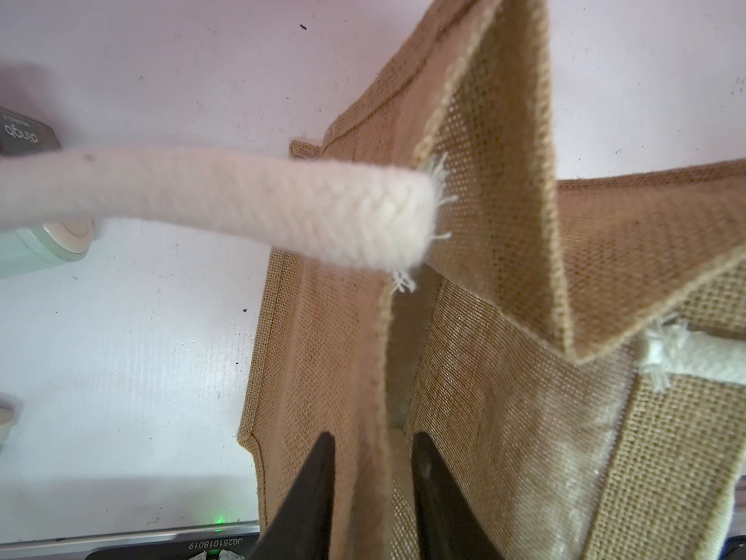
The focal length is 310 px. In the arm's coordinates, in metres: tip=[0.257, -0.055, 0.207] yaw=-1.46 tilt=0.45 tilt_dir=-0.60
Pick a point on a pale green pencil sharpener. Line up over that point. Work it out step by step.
Pale green pencil sharpener: at (51, 243)
Where the gripper would land: (370, 451)
Error right in the picture ≈ -0.150 m
Error up in the picture ≈ 0.056 m
Picture right, in the arm's axes = (cos(yaw), sin(yaw)) = (cos(-1.46), sin(-1.46)) = (0.111, -0.994)
Picture up, in the arm's axes = (-sin(yaw), cos(yaw)) = (0.994, 0.111)
Move = error right · picture right + error up · picture up = -0.150 · (0.111, -0.994) + 0.056 · (0.994, 0.111) = (0.039, 0.155) m
Goal = tip + move = (0.257, -0.055) + (0.039, 0.155) = (0.296, 0.100) m
Distance to move = √(0.039² + 0.155²) = 0.160 m
Lined up to begin with (within 0.02 m)? 0.160 ≥ 0.02, so no
